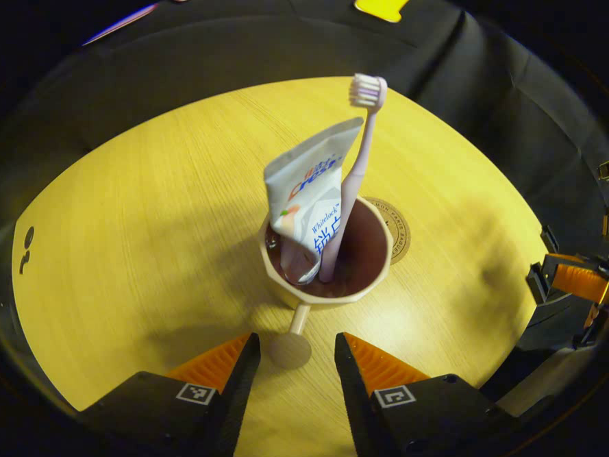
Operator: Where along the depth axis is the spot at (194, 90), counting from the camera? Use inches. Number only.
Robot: 12.2
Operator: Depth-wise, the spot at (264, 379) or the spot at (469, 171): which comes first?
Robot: spot at (264, 379)
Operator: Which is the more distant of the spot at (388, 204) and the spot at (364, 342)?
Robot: spot at (388, 204)
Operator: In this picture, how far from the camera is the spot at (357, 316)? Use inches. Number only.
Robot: 7.8
